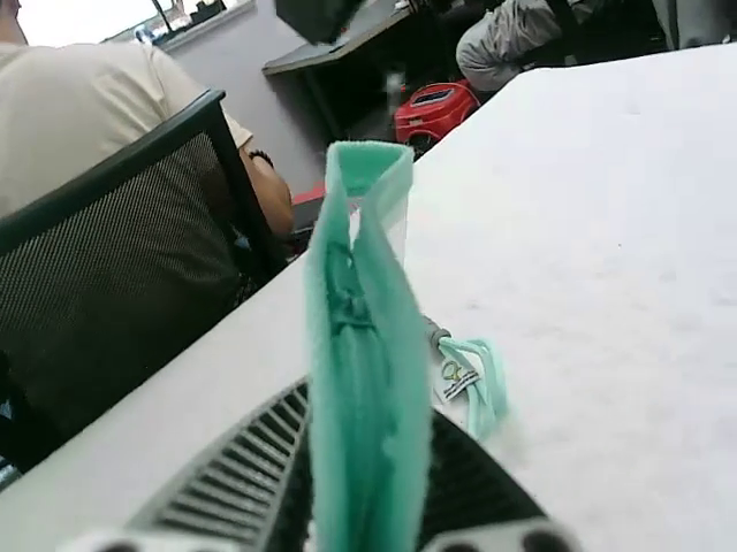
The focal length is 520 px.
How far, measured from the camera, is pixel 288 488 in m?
0.089

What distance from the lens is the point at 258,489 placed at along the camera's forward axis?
8.8 centimetres

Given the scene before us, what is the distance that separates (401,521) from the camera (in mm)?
89

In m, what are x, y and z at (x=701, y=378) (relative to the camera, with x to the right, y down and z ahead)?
(0.162, 0.052, 0.247)

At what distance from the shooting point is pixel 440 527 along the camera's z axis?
3.32 inches

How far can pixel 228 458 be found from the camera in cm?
9.3

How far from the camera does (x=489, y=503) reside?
87mm

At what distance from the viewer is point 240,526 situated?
0.081 metres

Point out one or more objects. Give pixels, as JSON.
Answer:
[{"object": "black mesh chair", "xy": [116, 265]}]

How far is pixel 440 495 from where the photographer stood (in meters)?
0.089
